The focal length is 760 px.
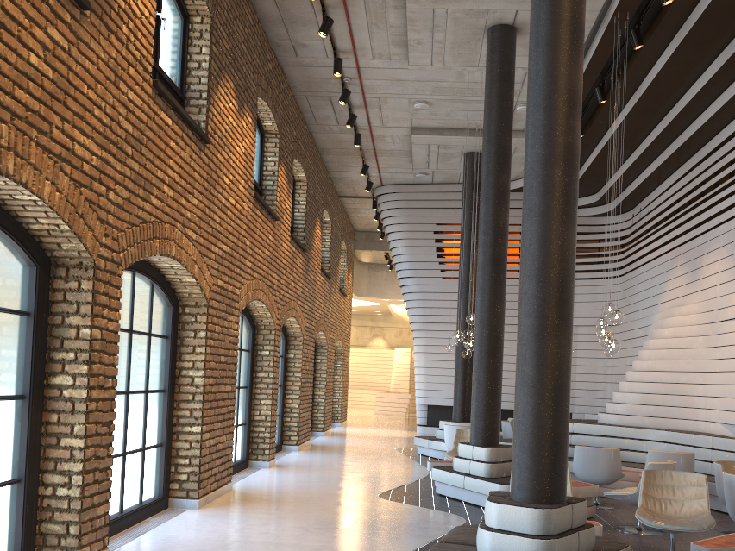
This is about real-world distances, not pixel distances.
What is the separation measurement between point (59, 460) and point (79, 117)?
2.35 metres

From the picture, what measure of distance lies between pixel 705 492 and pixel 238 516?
4.51m

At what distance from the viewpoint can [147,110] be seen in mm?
6444

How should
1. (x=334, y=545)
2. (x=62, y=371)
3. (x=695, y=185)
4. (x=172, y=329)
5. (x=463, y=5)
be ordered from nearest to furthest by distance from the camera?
(x=62, y=371)
(x=334, y=545)
(x=172, y=329)
(x=463, y=5)
(x=695, y=185)

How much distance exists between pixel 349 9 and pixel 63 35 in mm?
5646

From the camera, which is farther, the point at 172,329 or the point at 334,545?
the point at 172,329

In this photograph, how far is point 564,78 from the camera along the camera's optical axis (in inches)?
206

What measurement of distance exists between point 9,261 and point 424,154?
11.3 m

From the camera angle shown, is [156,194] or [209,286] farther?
[209,286]

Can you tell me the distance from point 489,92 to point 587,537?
250 inches

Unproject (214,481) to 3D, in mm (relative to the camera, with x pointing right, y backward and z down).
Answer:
(-1783, -8682, 2392)

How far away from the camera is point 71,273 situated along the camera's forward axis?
5.46 metres

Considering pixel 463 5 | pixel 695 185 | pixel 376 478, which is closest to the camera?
pixel 463 5

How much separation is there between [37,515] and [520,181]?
1402cm

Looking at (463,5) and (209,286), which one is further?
(463,5)

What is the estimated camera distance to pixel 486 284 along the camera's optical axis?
950 cm

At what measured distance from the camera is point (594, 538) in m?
5.10

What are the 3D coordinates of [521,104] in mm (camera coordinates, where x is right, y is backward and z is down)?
(2561, -12961, -2813)

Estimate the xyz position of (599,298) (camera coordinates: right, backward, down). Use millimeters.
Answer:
(5185, -16886, 520)

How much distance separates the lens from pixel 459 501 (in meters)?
9.25

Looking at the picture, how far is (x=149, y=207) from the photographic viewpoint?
6.51m

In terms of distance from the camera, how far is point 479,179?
15.2 m

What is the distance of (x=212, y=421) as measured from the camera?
8.50 m
